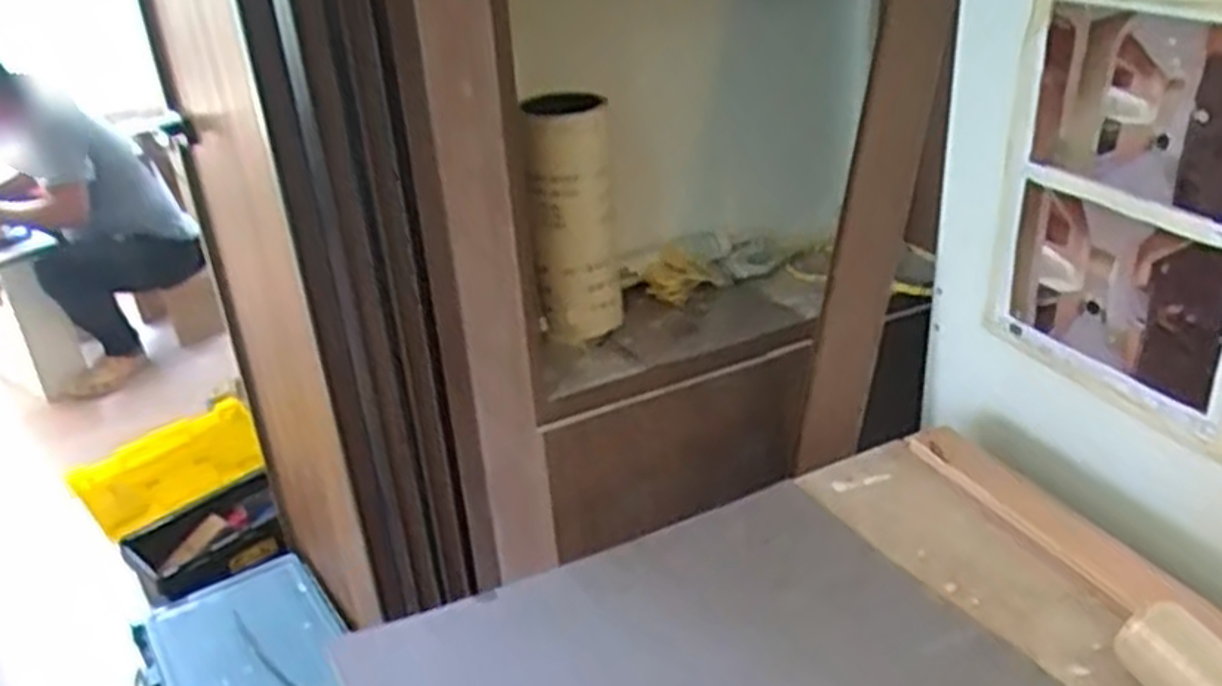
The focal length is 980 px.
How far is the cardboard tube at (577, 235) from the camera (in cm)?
126.8
